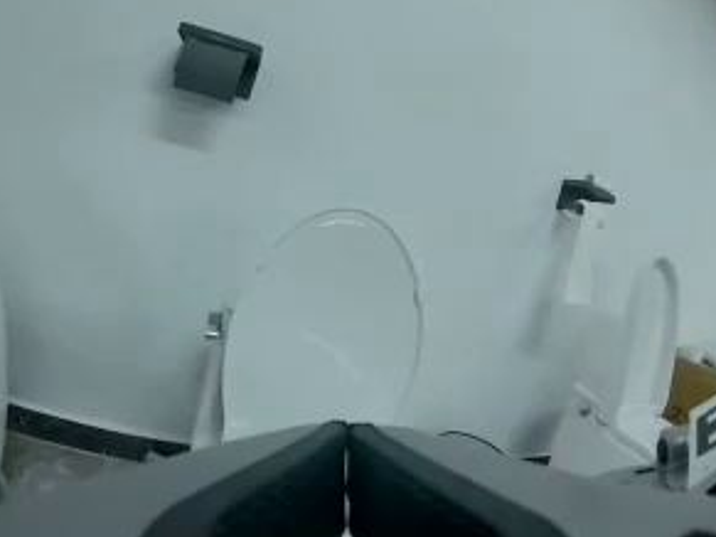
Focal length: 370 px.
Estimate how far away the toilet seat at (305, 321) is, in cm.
66.2
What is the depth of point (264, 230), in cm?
87.1
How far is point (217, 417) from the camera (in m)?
0.57
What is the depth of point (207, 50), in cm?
67.3
